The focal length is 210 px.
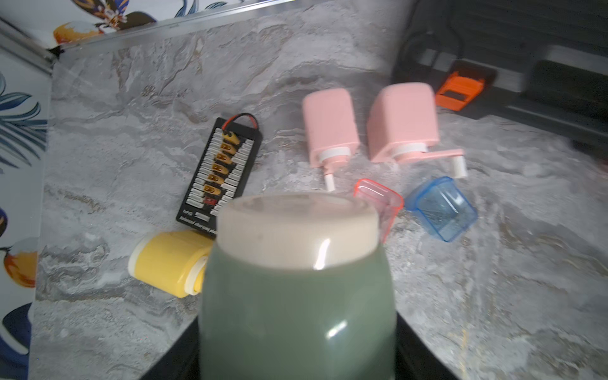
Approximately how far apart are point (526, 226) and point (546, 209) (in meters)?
0.033

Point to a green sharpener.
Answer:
(296, 296)

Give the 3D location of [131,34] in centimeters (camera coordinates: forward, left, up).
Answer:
(37.8, 30.1, 24.2)

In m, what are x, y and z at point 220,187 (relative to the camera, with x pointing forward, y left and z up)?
(0.280, 0.105, -0.010)

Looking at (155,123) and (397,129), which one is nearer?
(397,129)

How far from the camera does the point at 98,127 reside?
0.332m

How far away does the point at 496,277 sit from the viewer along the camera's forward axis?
0.251 metres

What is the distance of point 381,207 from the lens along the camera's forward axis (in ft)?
0.904

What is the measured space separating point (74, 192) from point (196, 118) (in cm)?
20.7

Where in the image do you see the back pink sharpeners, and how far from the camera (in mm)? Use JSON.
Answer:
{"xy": [330, 127], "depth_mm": 220}

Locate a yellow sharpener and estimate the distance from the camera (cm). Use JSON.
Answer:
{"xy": [168, 263], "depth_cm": 20.2}

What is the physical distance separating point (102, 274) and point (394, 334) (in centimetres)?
38.1

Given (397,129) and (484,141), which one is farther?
(484,141)

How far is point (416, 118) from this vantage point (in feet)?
0.708

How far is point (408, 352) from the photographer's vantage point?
68mm

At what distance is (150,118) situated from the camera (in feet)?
1.072

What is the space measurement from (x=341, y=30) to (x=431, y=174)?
9.49 inches

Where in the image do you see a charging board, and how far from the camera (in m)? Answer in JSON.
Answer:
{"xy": [220, 177], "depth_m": 0.282}

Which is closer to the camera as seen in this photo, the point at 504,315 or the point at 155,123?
the point at 504,315

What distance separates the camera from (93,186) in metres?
0.314

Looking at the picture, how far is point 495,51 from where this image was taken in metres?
0.221
